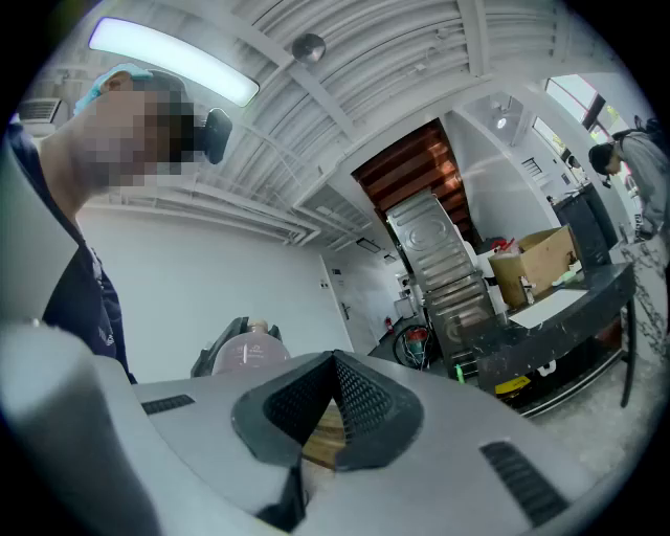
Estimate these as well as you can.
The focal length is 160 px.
Q1. quick q: the spot at (252, 257) under 1 meter from the cam?
A1. no

Q2. For the log: distance between the spot at (454, 187) and the spot at (284, 172)?
A2. 2.25 meters

Q3. The spot at (284, 172) is how far from the camera?
A3. 1.60 meters

Q4. As seen in the photo, which lies farther from the camera: the spot at (454, 187) or the spot at (354, 150)?
A4. the spot at (454, 187)

Q5. The spot at (243, 282) — depth?
A5. 1.56 meters

Q6. How far from the camera would you say the spot at (231, 306) is?
A6. 1.35 meters

